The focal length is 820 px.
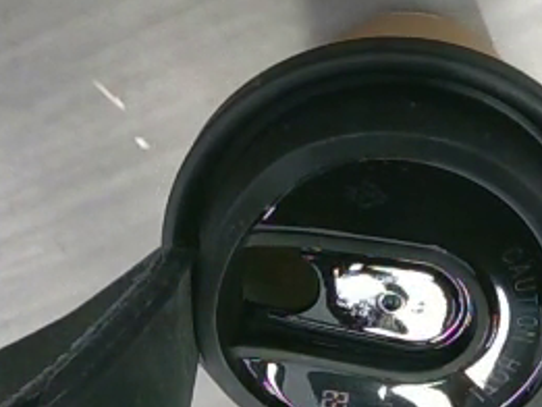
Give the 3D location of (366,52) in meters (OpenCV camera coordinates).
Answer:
(0.016, -0.025, 0.134)

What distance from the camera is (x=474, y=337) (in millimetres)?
140

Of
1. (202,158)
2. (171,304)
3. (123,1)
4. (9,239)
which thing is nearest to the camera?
(171,304)

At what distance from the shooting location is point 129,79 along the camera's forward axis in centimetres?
25.3

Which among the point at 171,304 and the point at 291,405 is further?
the point at 291,405

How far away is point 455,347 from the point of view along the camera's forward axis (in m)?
0.142

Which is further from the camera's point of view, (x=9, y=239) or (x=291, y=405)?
(x=9, y=239)

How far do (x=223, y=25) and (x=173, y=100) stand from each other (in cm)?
2.9

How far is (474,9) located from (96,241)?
14.5 centimetres

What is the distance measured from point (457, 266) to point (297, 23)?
12.1 cm

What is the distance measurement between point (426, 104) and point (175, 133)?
0.140 m

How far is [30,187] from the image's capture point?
0.908 ft

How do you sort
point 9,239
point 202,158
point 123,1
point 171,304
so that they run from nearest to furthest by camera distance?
point 171,304 → point 202,158 → point 123,1 → point 9,239

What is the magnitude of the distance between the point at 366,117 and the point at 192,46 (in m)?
0.125

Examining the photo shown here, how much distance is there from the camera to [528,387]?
14.2cm

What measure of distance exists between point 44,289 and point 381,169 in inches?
7.53

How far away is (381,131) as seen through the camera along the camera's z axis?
12.8cm

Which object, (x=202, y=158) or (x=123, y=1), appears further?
(x=123, y=1)

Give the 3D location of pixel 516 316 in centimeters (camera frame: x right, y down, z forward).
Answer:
(4.2, 2.0, 13.8)

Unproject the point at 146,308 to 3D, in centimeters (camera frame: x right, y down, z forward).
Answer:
(-1.6, 1.4, 11.5)

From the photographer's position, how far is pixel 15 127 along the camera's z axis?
26.7 centimetres

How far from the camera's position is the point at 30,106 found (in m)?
0.263

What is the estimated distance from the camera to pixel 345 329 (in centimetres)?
14.8
